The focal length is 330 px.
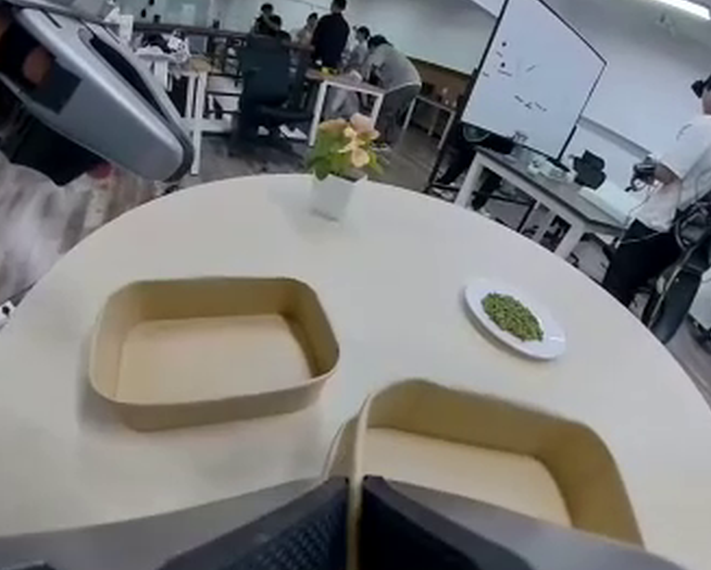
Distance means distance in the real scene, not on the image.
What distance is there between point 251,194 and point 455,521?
20.90 inches

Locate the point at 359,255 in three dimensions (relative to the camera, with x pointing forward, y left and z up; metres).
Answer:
(0.452, -0.006, 0.041)

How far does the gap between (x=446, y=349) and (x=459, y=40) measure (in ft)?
18.89

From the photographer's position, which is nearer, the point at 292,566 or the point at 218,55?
the point at 292,566

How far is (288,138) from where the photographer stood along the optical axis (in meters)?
3.16

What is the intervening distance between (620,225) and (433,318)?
176.8cm

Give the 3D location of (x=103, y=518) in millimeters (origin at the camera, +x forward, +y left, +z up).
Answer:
(135, 149, -131)

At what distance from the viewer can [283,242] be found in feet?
1.41

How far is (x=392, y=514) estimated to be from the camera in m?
0.08

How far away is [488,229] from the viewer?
0.70 metres

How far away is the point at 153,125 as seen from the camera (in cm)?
13.2

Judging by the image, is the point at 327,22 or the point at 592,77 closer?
the point at 592,77

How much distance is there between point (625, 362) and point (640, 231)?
52.13 inches

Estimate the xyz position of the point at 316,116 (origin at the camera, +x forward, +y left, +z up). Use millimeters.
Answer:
(3174, 395, 1704)

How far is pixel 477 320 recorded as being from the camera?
1.325ft

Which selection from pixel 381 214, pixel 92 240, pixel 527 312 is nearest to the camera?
pixel 92 240

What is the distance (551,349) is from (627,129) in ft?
15.53

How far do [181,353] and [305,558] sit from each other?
0.21 meters

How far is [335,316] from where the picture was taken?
33.9 centimetres

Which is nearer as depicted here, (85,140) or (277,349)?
(85,140)

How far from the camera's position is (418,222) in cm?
60.8

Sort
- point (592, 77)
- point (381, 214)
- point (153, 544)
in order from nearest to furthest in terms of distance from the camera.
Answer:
point (153, 544)
point (381, 214)
point (592, 77)

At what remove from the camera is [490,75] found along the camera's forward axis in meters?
1.71
